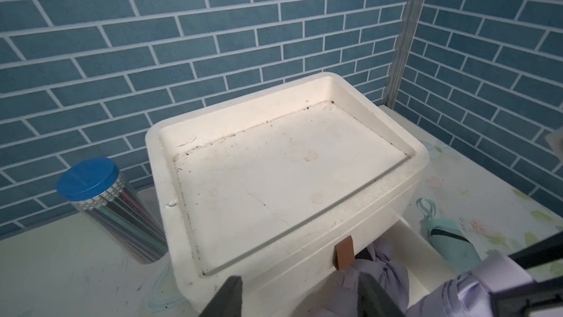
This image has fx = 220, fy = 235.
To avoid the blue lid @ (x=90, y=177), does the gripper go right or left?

right

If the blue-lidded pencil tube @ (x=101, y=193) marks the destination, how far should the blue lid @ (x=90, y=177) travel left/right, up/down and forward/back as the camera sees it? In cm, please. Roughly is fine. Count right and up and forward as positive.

2, -2, 0

